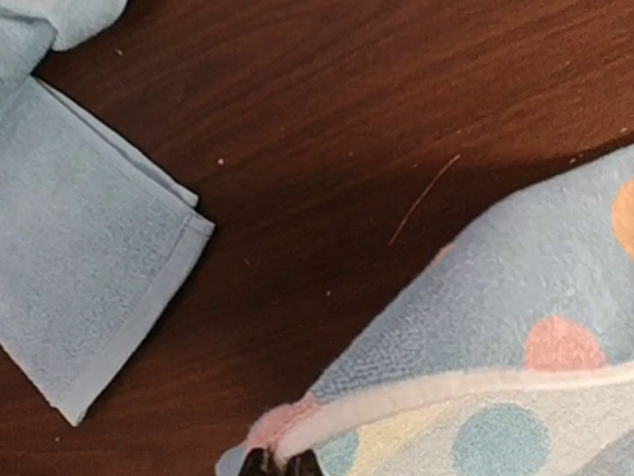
In this image, the depth of the surface at (413, 186) is roughly 241 mm.
For the surface at (24, 250) versus the surface at (405, 124), closer to the camera is the surface at (405, 124).
The surface at (190, 128) appears at a camera distance of 272 mm.
